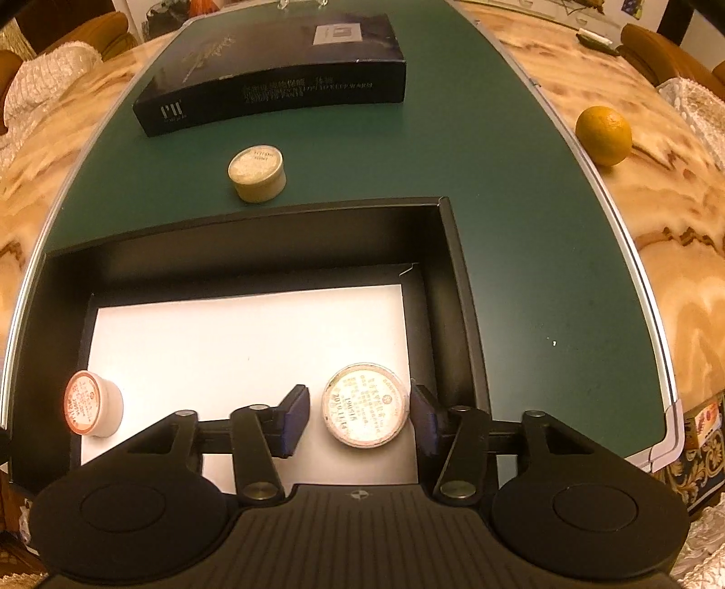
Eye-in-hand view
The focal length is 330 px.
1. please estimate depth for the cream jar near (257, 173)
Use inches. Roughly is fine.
Approximately 8 inches.
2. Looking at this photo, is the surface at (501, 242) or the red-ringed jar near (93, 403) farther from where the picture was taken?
The surface at (501, 242).
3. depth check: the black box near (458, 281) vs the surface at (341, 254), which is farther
The surface at (341, 254).
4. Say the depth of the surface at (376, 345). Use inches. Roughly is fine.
Approximately 7 inches.
